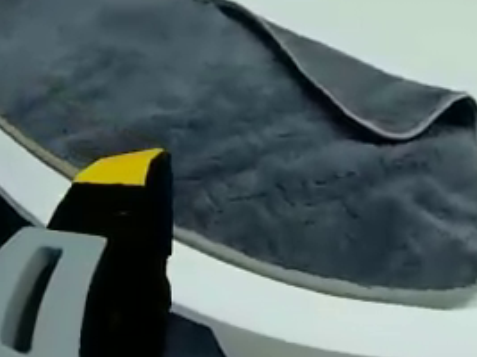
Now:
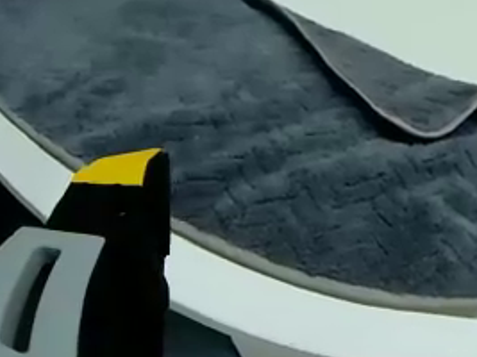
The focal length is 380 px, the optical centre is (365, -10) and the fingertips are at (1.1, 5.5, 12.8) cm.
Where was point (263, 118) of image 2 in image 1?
[239, 121]
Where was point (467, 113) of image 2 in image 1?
[435, 115]
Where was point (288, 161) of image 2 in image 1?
[262, 161]
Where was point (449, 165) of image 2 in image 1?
[418, 164]
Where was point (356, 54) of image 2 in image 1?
[330, 61]
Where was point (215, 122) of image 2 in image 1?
[193, 125]
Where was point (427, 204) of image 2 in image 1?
[397, 201]
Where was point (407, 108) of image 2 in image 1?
[377, 111]
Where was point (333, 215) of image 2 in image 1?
[305, 211]
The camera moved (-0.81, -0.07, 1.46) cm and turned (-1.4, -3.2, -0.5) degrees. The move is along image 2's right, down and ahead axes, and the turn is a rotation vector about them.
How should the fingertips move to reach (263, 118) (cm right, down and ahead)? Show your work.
Same point in image 1: (239, 121)
Lens distortion: too large to triangulate
Estimated depth ≈ 27.2 cm
Right of the camera ≈ -7.8 cm
Down from the camera ≈ 9.9 cm
From the fingertips = (right, down, depth) - fingertips = (-7.8, 9.9, 27.2) - (1.1, 5.5, 12.8) = (-8.9, 4.4, 14.4) cm
Between the fingers? no
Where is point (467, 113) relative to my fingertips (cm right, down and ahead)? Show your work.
Same point in image 1: (435, 115)
Lens distortion: too large to triangulate
Estimated depth ≈ 29.2 cm
Right of the camera ≈ 8.3 cm
Down from the camera ≈ 10.1 cm
From the fingertips = (right, down, depth) - fingertips = (8.3, 10.1, 29.2) - (1.1, 5.5, 12.8) = (7.2, 4.6, 16.4) cm
Between the fingers? no
